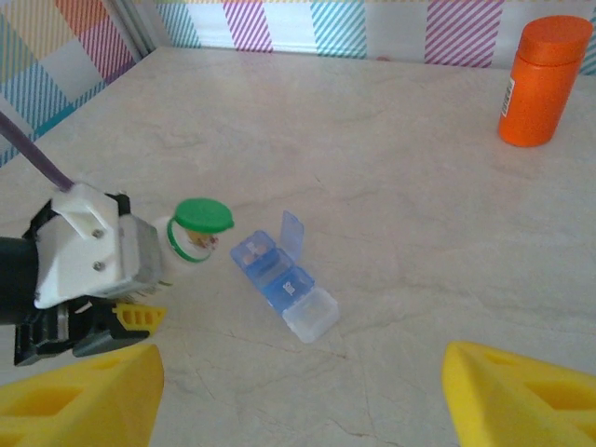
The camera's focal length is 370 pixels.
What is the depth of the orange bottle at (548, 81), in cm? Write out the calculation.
True size ~ 5.4 cm
Endpoints: (511, 70), (572, 89)
Size in the image = sqrt((572 - 511)**2 + (89 - 70)**2) = 64 px
Depth = focal length * true size / size in the image = 370 * 5.4 / 64 = 31.2 cm
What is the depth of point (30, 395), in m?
0.069
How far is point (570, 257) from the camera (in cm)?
29.3
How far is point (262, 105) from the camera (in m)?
0.534
